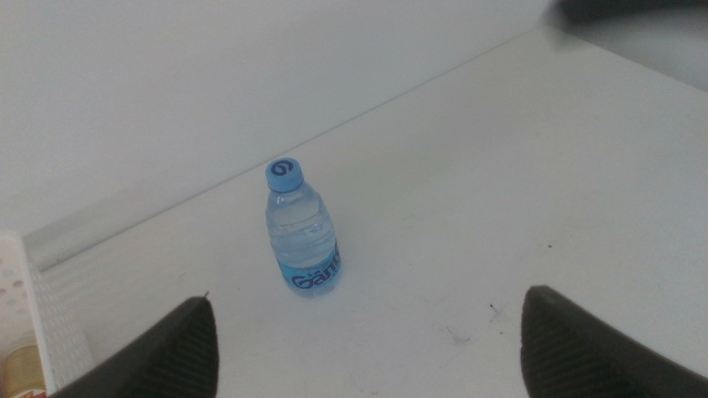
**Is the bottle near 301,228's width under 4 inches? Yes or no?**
yes

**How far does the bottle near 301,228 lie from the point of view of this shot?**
about 18.0 inches

